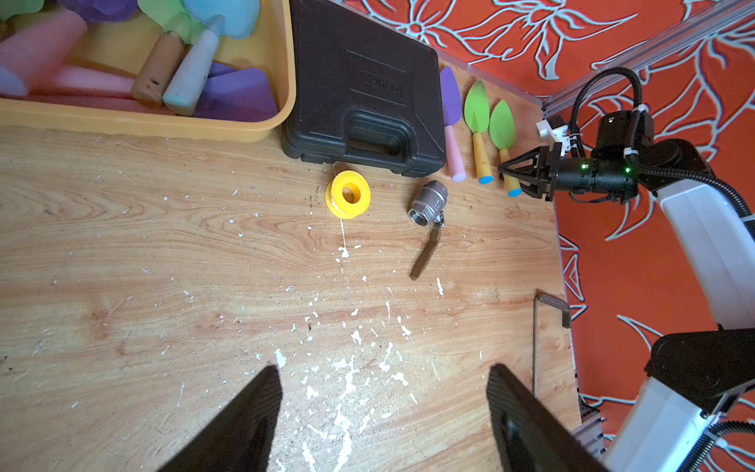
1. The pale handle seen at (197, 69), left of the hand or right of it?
left
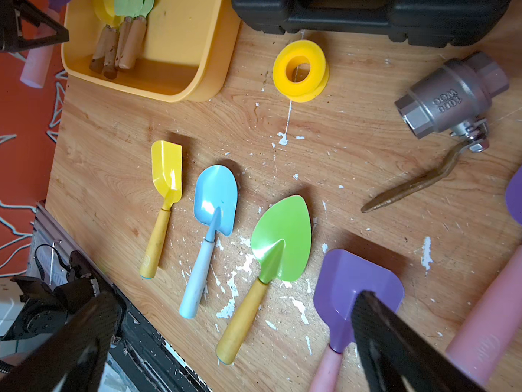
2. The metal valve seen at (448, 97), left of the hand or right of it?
right
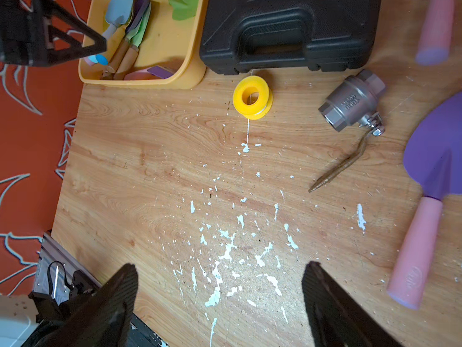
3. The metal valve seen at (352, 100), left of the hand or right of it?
right
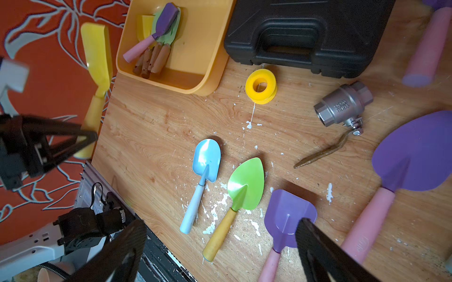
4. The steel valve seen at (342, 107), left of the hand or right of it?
right
